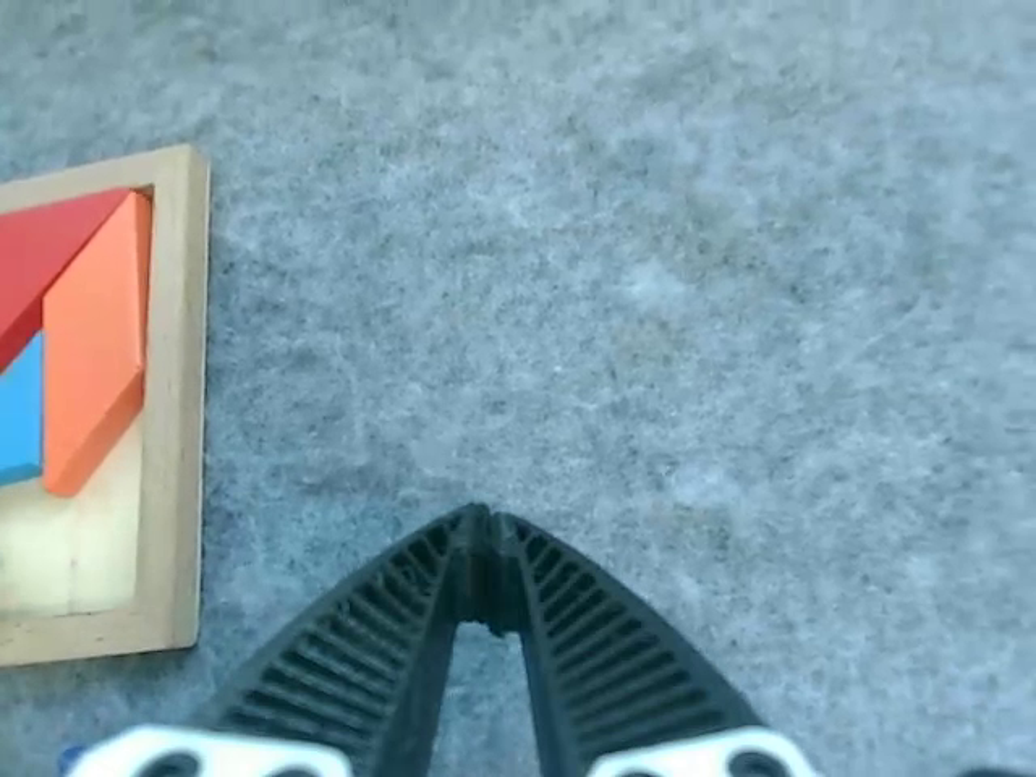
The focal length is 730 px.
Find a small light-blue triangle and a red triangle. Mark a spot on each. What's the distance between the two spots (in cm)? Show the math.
Small light-blue triangle: at (23, 376), depth ~ 16.8 cm
Red triangle: at (44, 235), depth ~ 17.8 cm
Gap across the image ~ 3.5 cm
Depth gap = 17.8 - 16.8 = 1.0 cm
Straight-line distance = sqrt(gap across the image**2 + depth gap**2) = sqrt(3.5**2 + 1.0**2) = 3.6 cm
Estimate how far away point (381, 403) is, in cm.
16.0
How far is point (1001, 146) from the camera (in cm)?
15.1
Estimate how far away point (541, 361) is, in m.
0.156
